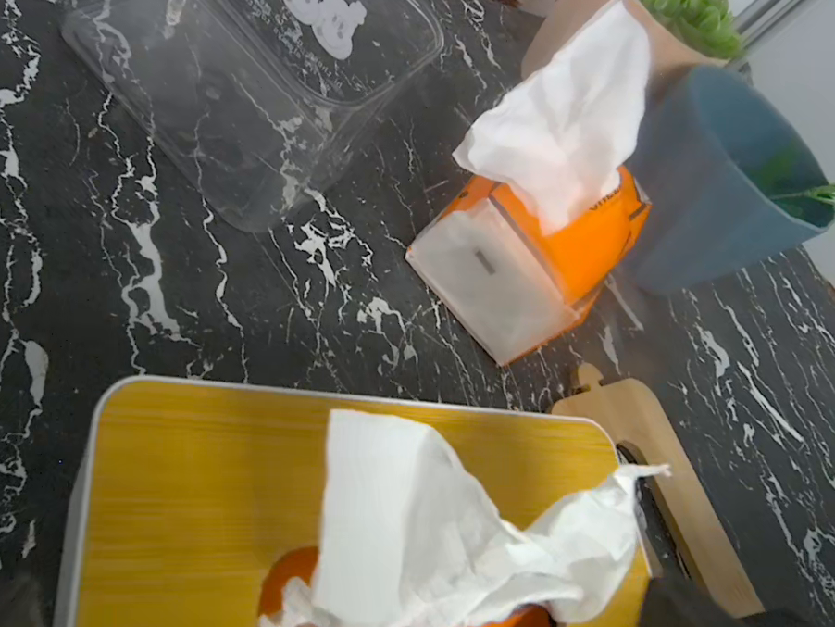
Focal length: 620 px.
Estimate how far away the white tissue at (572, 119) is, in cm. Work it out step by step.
Real span ≈ 7.1 cm
Edge pixels: (533, 74), (616, 168)
Apparent span = sqrt((616 - 533)^2 + (168 - 74)^2) = 125 px
Distance from the camera = focal length * real span / apparent span = 620 * 7.1 / 125 = 35.2 cm
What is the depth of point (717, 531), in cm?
39.6
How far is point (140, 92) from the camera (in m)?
0.334
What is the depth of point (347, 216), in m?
0.389
